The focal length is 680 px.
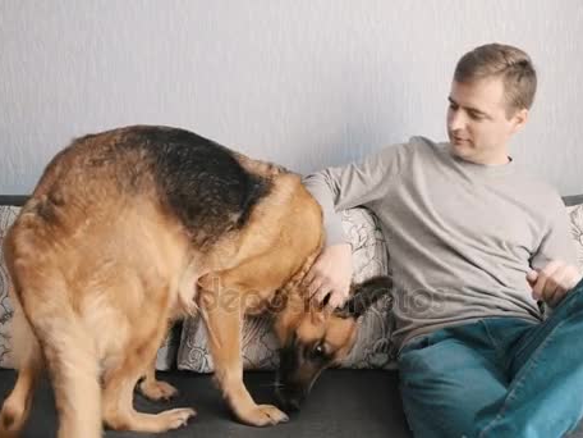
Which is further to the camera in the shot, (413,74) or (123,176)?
(413,74)

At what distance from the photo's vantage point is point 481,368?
1.85 metres

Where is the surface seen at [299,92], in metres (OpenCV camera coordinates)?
(0.03, -0.49, 2.62)

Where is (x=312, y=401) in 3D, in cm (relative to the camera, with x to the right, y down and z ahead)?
(7, 57, 211)

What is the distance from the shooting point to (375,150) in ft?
8.76

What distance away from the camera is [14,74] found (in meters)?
2.61

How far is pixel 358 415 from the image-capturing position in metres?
2.00

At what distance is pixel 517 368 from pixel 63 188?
134 centimetres

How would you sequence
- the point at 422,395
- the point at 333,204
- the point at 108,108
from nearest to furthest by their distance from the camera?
the point at 422,395 → the point at 333,204 → the point at 108,108

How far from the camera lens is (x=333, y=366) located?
231 centimetres

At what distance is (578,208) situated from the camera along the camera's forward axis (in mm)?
2373

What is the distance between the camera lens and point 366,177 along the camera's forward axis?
2294mm

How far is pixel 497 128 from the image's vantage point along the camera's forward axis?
2.13 meters

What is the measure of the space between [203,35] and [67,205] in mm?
1038

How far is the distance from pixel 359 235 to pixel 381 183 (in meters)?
0.19

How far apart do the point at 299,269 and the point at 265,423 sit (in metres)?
0.48

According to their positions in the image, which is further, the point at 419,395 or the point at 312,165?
the point at 312,165

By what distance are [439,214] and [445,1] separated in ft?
2.94

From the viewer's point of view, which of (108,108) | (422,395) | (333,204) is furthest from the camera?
(108,108)

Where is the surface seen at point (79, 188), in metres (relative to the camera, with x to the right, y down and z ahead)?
(-0.57, -0.08, 1.86)

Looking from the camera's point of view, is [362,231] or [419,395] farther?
[362,231]

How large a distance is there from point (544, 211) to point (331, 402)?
0.93 m

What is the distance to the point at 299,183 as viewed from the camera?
2.19 metres
